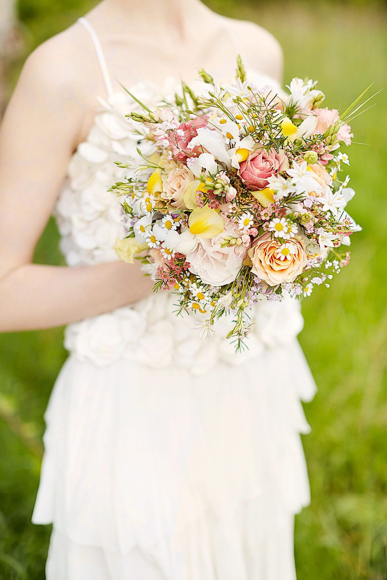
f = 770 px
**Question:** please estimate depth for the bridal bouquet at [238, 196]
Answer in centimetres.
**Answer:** 85.8 cm

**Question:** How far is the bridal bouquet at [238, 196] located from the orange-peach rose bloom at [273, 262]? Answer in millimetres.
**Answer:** 84 mm

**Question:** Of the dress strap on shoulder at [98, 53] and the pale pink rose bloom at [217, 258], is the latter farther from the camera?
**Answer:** no

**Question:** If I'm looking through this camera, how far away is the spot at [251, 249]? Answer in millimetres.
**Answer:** 865 mm

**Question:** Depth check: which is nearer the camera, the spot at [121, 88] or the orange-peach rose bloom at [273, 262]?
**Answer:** the orange-peach rose bloom at [273, 262]

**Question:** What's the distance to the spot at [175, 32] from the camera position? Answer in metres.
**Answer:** 1.170 m

